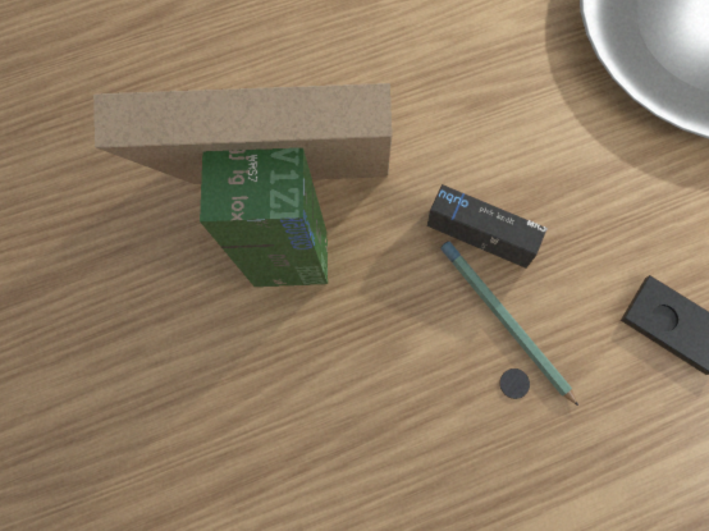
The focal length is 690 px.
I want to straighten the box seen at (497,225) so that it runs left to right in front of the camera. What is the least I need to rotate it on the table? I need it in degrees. 25
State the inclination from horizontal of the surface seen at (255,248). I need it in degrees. 90
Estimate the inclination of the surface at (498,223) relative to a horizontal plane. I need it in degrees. 0
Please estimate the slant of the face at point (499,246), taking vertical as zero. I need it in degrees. 1
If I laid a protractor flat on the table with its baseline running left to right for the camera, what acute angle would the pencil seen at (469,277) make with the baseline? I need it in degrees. 53
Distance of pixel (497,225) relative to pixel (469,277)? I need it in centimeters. 4
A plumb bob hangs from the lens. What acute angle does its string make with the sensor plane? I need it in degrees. 75
